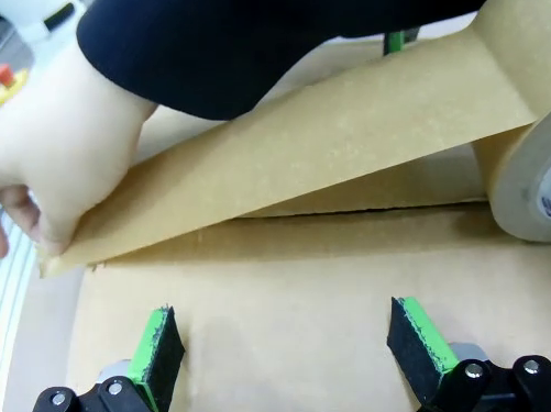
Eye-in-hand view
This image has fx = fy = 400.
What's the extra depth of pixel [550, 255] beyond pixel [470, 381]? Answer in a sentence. From the viewpoint, pixel [550, 255] is farther than pixel [470, 381] by approximately 0.061 m.
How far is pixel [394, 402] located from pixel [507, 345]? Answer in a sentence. Pixel [507, 345] lies at a distance from pixel [394, 402] of about 0.047 m.
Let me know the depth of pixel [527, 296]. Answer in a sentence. Pixel [527, 296] has a depth from the camera of 0.130 m.
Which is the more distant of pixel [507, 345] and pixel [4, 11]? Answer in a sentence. Of the two, pixel [507, 345] and pixel [4, 11], the farther is pixel [4, 11].
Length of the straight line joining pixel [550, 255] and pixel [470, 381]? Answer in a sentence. The distance separating pixel [550, 255] and pixel [470, 381] is roughly 0.096 m.
